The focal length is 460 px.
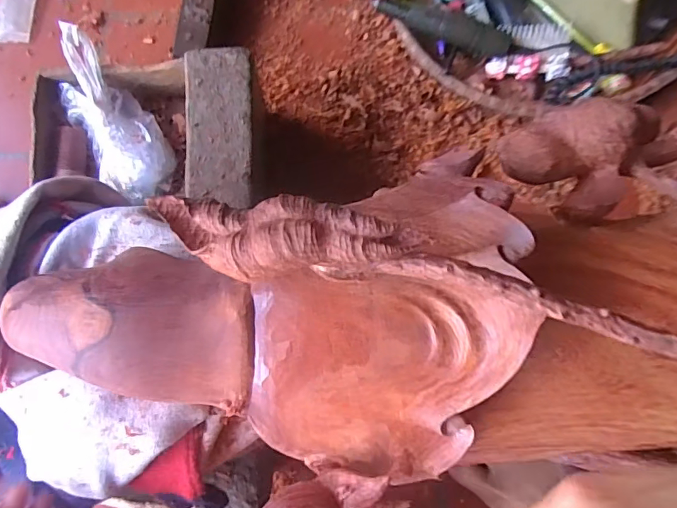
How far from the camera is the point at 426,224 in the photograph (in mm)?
226

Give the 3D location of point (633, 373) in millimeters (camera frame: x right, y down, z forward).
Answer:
(137, 57, 249)

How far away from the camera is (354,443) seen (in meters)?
0.226

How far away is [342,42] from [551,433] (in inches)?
17.90

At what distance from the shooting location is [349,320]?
20.9 cm

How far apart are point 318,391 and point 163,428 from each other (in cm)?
10.4

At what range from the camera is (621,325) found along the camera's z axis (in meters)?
0.187

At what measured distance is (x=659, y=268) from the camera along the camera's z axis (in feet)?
0.841

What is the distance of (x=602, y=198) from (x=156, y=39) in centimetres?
49.8

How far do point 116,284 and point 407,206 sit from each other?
148mm

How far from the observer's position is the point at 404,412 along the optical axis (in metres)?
0.218

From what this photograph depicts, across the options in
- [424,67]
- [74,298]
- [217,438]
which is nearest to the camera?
[74,298]

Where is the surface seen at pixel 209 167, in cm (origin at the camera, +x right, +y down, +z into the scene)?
(-11.2, -7.5, 38.8)

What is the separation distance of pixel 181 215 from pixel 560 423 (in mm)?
212

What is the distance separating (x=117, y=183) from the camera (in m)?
0.424

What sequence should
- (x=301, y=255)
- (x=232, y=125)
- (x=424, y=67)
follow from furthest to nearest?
(x=424, y=67) > (x=232, y=125) > (x=301, y=255)

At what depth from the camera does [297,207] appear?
179 mm

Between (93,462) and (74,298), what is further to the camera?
(93,462)

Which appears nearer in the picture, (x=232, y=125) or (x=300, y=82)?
(x=232, y=125)

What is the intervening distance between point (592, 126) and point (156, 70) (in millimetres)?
356

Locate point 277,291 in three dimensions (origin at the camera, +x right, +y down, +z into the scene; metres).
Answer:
(-0.029, 0.017, 0.211)

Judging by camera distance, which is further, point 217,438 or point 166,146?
point 166,146

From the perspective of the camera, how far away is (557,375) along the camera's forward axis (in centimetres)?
24.2
